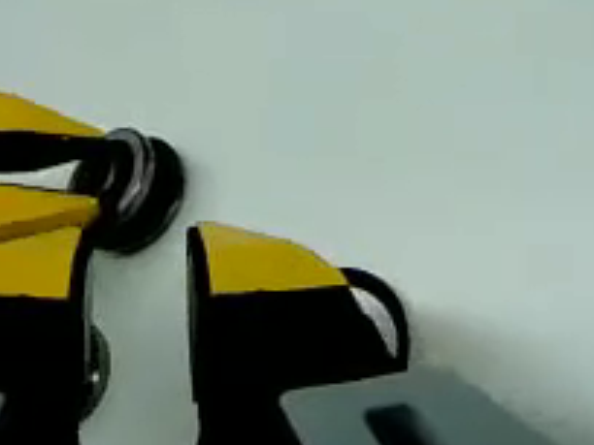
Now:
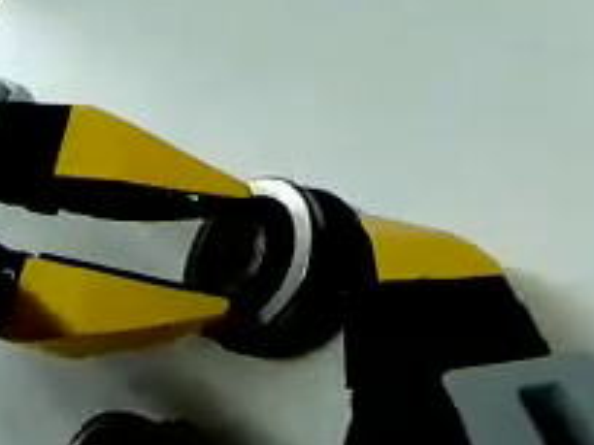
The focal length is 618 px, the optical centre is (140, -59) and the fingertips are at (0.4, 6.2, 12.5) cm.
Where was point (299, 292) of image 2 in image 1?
[144, 201]
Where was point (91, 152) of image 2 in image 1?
out of view
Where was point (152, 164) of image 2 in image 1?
[38, 121]
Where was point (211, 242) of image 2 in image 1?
[81, 171]
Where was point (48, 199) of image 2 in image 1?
out of view
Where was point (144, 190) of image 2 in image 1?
[33, 136]
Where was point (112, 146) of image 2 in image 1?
[10, 112]
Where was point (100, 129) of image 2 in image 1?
[1, 103]
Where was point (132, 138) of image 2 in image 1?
[24, 106]
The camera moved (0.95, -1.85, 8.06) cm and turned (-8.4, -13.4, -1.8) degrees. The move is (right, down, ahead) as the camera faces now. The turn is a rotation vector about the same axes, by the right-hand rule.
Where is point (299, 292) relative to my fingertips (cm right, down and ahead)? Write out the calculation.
Same point in image 1: (144, 201)
Lens distortion: too large to triangulate
Depth by eye ~ 10.8 cm
Right of the camera ~ 3.2 cm
Down from the camera ~ 7.1 cm
From the fingertips = (right, down, depth) - fingertips = (3.2, 7.1, 10.8) - (0.4, 6.2, 12.5) = (2.8, 0.9, -1.7) cm
Between the fingers? maybe
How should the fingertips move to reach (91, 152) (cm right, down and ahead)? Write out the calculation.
Same point in image 1: out of view, so can't triangulate
Depth by eye ~ 13.9 cm
Right of the camera ~ -1.1 cm
Down from the camera ~ 5.0 cm
From the fingertips = (right, down, depth) - fingertips = (-1.1, 5.0, 13.9) - (0.4, 6.2, 12.5) = (-1.5, -1.2, 1.4) cm
Between the fingers? maybe
